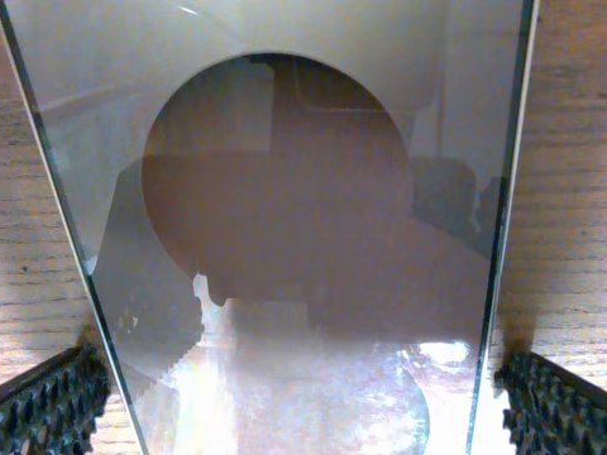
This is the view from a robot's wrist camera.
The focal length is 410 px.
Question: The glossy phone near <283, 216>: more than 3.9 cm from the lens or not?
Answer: Yes

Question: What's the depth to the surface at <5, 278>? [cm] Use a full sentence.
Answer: In this image, the depth of the surface at <5, 278> is roughly 8.9 cm.

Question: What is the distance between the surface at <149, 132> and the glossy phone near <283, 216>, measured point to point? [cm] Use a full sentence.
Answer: From the surface at <149, 132> to the glossy phone near <283, 216> it is 2.6 cm.

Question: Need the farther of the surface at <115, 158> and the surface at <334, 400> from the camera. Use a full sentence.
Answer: Between the surface at <115, 158> and the surface at <334, 400>, the greater distance from the camera belongs to the surface at <334, 400>.

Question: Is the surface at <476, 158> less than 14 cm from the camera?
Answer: Yes

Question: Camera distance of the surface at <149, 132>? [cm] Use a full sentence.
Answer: The camera sees the surface at <149, 132> at a depth of 6.8 cm.

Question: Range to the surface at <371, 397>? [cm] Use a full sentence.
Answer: The depth of the surface at <371, 397> is 8.9 cm.

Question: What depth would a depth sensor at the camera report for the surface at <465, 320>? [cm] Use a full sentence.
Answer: The z-distance from the camera to the surface at <465, 320> is 8.2 cm.

